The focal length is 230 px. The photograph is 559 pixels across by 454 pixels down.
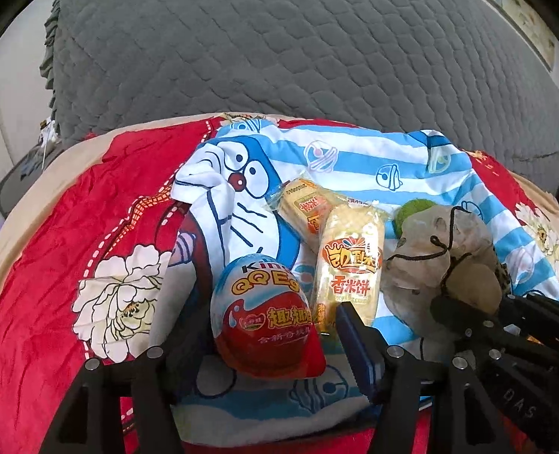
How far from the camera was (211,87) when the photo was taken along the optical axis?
1.246 feet

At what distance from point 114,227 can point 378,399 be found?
0.709 ft

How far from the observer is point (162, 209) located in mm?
183

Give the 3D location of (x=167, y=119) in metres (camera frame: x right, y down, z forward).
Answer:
(-0.218, -0.216, 0.386)

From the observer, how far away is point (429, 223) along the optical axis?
13.0 centimetres

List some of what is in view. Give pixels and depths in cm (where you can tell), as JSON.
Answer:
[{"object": "yellow rice cracker packet", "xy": [351, 266], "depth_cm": 12.6}, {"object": "red-and-blue toy egg", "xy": [264, 319], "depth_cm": 9.2}, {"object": "red floral bedsheet", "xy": [74, 229]}, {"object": "grey quilted cover", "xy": [299, 55], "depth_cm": 35.4}]

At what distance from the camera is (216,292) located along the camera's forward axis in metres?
0.110

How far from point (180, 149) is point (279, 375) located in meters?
0.276

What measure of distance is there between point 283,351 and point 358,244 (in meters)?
0.072

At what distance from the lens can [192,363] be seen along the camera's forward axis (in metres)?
0.074

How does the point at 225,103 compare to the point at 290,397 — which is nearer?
the point at 290,397

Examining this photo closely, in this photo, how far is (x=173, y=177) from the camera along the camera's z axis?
0.219 metres

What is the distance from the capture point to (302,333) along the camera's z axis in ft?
0.306

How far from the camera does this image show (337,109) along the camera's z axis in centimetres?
42.2

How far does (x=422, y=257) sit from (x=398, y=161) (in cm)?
15.7

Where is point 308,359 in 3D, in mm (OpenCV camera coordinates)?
(13, 60, 93)

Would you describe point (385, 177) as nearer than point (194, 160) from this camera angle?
No

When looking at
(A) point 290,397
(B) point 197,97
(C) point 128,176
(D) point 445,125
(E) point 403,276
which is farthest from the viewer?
(D) point 445,125
